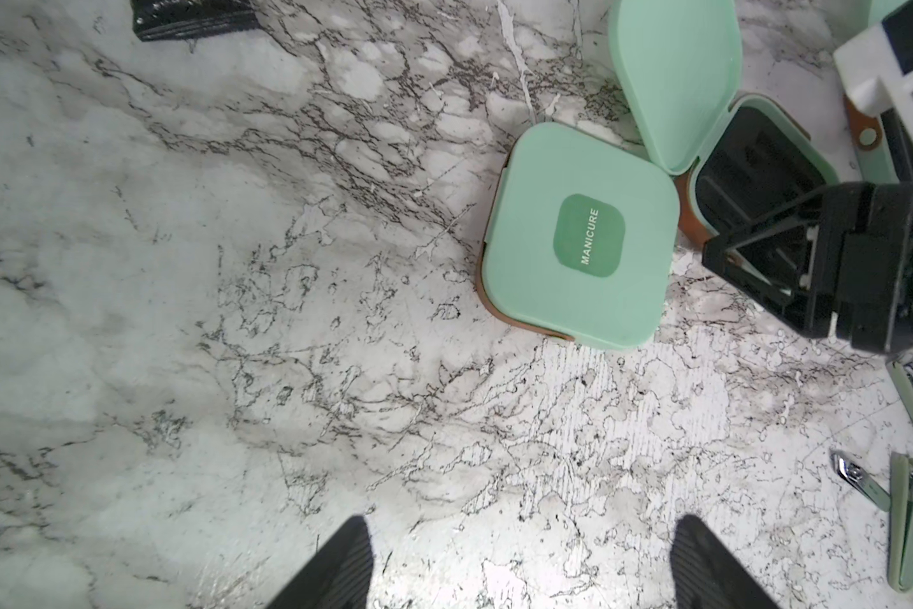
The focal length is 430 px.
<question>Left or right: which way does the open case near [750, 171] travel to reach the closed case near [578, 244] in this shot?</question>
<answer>Left</answer>
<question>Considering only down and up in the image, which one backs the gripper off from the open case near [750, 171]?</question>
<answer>Down</answer>
